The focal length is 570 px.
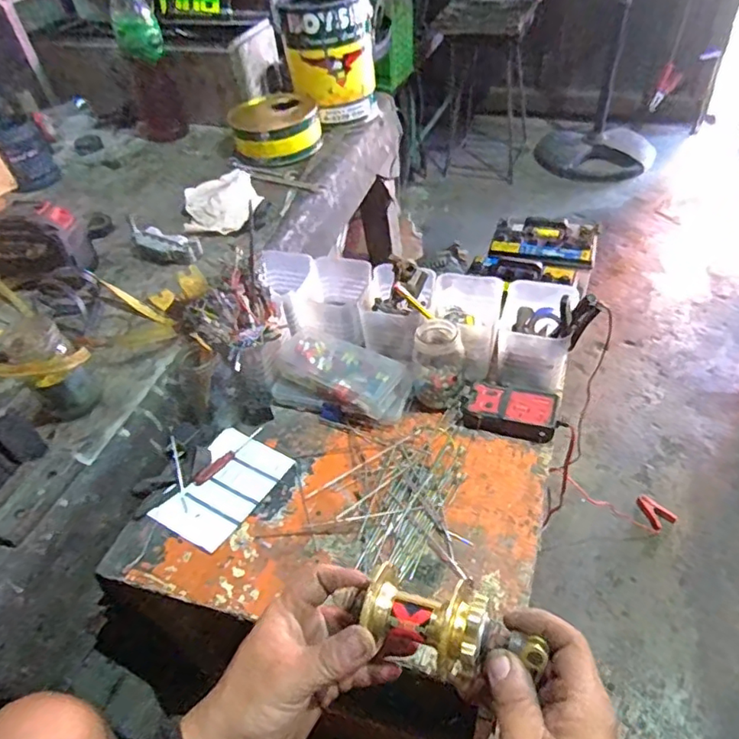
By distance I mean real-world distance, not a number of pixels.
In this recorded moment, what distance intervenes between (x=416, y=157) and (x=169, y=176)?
1276mm

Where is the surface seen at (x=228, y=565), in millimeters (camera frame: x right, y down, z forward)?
(-145, 204, 587)

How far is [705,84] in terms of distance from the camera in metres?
2.101

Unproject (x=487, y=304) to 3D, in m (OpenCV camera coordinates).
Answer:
(0.156, -0.084, 0.750)

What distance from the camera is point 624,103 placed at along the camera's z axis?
82.99 inches

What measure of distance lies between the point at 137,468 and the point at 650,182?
1916mm

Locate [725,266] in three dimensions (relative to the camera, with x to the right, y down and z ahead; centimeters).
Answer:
(102.1, -29.3, 160.6)

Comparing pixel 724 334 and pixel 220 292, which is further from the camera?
pixel 724 334

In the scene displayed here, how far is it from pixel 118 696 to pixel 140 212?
712mm

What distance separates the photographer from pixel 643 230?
5.757ft

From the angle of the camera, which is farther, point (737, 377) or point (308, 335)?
point (737, 377)

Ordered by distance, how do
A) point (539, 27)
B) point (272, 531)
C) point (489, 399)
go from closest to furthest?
point (272, 531) → point (489, 399) → point (539, 27)

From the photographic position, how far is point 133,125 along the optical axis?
1.220m

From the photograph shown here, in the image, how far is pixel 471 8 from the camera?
1836 millimetres

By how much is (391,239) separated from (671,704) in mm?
1080

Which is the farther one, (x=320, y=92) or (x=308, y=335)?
(x=320, y=92)

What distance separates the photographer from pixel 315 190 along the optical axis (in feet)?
3.321

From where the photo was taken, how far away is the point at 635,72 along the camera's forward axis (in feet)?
6.631

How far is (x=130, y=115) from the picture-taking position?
1234mm

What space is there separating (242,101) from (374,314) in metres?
0.649

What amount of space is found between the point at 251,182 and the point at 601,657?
1000mm

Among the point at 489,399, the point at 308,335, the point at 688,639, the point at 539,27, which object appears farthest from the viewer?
the point at 539,27

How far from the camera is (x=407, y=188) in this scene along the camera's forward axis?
2097mm
